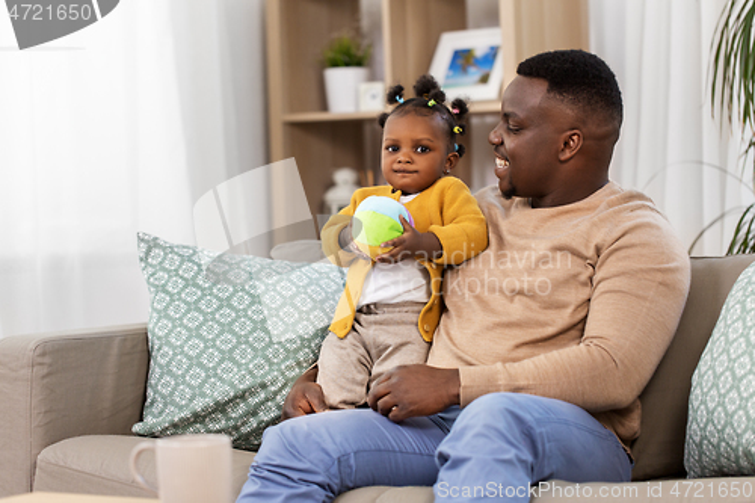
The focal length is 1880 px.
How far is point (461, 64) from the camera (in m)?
4.266
